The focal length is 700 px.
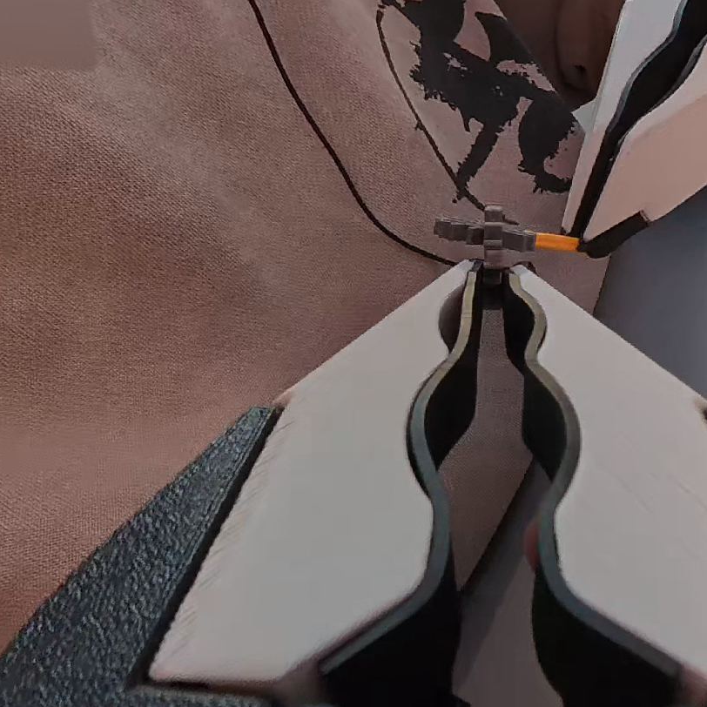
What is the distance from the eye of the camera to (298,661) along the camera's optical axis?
0.221 feet

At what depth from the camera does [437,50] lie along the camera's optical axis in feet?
0.922

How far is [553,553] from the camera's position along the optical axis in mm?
73

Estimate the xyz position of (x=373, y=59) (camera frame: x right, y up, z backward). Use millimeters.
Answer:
(10, 108, -260)

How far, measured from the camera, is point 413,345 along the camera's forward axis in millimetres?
110

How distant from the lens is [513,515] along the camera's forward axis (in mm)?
239

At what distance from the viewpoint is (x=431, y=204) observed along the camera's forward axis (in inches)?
9.96

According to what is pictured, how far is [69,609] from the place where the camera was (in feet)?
0.254

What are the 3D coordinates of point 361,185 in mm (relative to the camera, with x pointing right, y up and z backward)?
(6, 58, -244)

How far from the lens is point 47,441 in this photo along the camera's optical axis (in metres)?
0.191

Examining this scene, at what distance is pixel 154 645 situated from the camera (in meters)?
0.072
